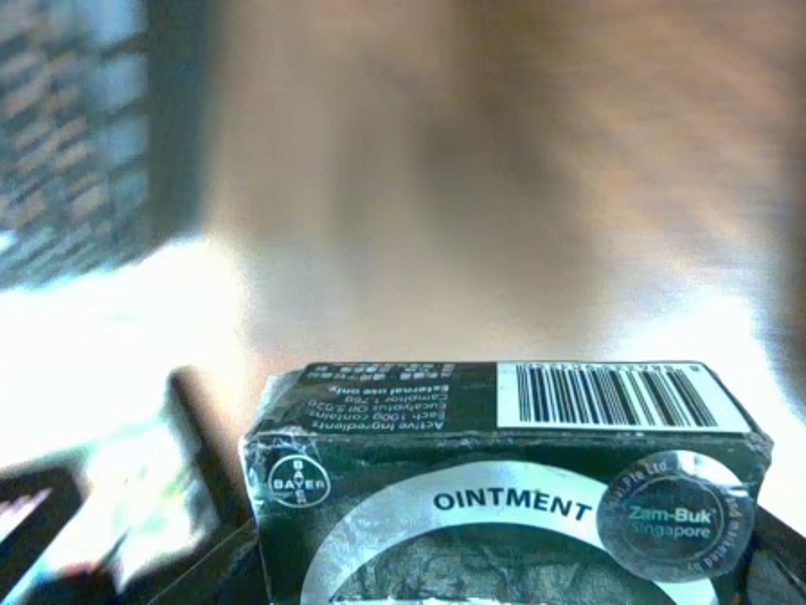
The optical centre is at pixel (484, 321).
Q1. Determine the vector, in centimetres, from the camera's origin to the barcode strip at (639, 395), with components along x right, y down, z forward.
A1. (1.9, 0.9, 7.3)

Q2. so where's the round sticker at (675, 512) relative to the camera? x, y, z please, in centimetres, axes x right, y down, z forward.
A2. (2.2, 2.2, 6.7)

